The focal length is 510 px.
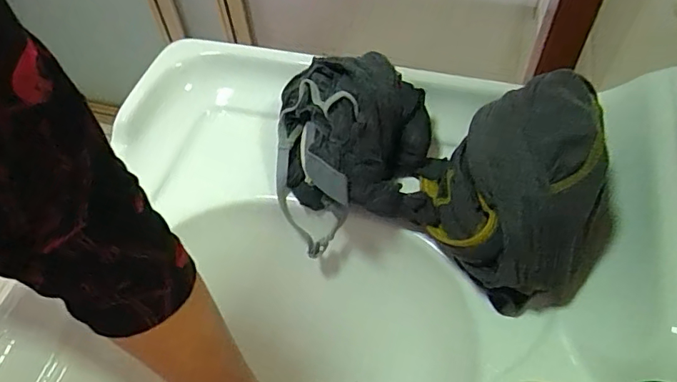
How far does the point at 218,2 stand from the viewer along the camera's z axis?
109.4 cm

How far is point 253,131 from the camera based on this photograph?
0.501 metres

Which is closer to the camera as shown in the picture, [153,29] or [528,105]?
[528,105]

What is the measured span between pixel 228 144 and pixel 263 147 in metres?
0.034

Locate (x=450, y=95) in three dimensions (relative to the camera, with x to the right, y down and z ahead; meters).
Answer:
(0.104, -0.088, 0.477)

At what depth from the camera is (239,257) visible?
0.494 meters

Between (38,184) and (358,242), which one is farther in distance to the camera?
(358,242)

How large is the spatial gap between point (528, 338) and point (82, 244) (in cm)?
30.8

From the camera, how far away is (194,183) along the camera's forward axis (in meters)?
0.468

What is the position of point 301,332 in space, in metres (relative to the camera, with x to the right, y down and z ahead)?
(-0.036, 0.135, 0.490)

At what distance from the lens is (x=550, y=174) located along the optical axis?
34.6cm

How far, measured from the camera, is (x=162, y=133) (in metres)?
0.489

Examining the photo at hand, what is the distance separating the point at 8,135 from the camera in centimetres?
21.3

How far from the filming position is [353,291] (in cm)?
48.2

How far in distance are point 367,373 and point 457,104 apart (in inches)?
10.35

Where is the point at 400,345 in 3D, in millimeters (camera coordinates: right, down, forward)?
(57, 142, 474)

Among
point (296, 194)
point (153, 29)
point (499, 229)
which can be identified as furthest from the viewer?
point (153, 29)

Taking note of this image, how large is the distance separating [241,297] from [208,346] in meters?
0.165

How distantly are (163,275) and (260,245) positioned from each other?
204 mm

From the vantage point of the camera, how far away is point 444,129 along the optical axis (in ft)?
1.580

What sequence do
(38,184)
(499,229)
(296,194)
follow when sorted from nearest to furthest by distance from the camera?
(38,184)
(499,229)
(296,194)

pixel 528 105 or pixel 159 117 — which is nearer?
pixel 528 105

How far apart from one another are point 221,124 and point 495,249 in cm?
28.7
